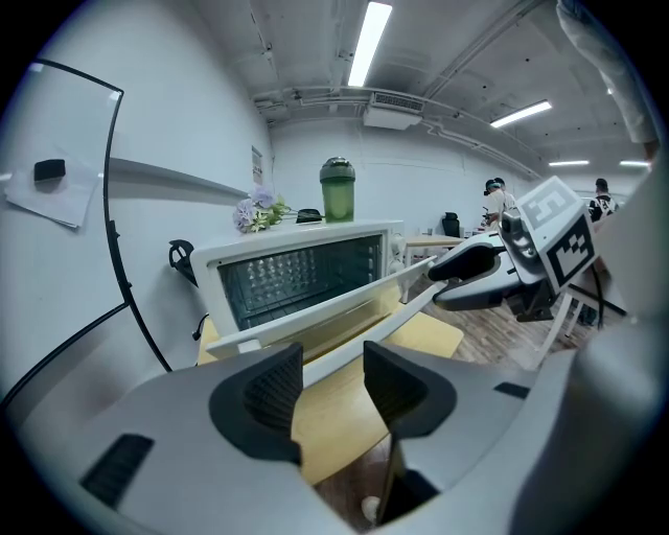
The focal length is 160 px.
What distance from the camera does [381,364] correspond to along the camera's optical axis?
0.09 meters

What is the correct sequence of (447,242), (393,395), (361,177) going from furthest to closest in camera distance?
(361,177) → (447,242) → (393,395)

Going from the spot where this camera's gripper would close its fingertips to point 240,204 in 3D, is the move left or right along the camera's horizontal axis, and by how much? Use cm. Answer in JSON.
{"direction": "left", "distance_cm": 17.2}

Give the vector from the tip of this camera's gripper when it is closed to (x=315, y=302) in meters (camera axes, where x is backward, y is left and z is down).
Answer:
(-0.380, 0.064, 0.065)

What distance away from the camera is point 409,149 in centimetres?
280.2

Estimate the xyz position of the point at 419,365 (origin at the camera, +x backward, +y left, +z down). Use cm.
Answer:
(-6.7, -4.5, 5.2)

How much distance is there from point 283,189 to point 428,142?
343.3 cm

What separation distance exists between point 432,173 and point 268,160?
138.90 inches

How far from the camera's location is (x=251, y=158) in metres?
1.90

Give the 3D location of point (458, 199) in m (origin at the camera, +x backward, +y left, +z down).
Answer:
(-3.114, -3.088, -1.636)

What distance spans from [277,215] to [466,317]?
205.6 centimetres

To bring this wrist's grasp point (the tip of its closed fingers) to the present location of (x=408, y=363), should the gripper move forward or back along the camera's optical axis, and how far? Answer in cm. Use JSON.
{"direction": "back", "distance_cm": 3.8}

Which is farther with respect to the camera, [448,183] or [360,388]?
[448,183]

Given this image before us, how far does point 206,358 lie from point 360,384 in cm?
37.1

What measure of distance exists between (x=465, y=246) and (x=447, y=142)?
15.419ft

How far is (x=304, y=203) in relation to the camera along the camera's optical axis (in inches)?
119.67

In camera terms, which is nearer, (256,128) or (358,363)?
(358,363)

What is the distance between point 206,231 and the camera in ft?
4.12

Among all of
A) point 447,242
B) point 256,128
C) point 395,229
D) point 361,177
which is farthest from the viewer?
point 361,177

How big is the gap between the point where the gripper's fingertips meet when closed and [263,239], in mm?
160

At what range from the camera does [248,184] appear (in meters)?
1.86

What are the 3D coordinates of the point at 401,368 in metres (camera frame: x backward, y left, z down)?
(-0.069, -0.036, 0.053)

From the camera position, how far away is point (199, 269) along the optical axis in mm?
158

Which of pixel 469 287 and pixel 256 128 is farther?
pixel 256 128

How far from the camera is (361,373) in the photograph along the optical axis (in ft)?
0.90

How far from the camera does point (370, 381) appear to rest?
0.10 meters

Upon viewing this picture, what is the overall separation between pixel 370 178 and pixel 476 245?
335.5cm
